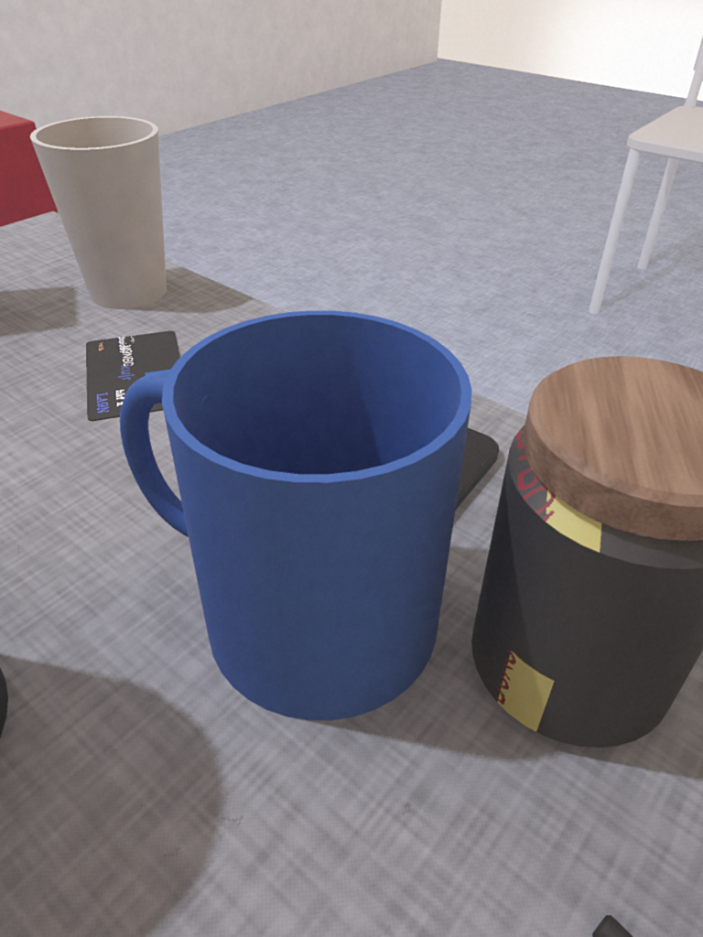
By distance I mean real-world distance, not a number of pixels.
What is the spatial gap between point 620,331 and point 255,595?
1.872m

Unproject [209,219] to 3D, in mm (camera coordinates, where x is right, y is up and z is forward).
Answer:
(-504, 883, 2456)

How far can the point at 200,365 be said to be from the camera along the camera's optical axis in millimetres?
217

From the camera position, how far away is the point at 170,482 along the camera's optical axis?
33.0cm

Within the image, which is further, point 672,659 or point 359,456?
point 359,456

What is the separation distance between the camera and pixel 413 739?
0.232m

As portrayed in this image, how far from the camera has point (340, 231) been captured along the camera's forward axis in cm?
238.6

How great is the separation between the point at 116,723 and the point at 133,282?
1.006ft

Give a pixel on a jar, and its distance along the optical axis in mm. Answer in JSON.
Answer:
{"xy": [598, 553], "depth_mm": 173}

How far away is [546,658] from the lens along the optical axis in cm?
20.6

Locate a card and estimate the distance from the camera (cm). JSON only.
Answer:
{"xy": [124, 368], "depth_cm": 40.5}

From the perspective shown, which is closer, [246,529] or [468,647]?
[246,529]

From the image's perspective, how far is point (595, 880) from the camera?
0.655ft

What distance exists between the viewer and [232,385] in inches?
9.26

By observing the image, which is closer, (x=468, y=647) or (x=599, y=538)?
(x=599, y=538)

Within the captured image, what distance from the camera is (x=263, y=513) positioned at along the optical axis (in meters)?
0.177

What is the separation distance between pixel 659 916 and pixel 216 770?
5.33 inches

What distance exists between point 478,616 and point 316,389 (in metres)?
0.099

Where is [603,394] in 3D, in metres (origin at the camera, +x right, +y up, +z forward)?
(0.069, 0.020, 0.191)
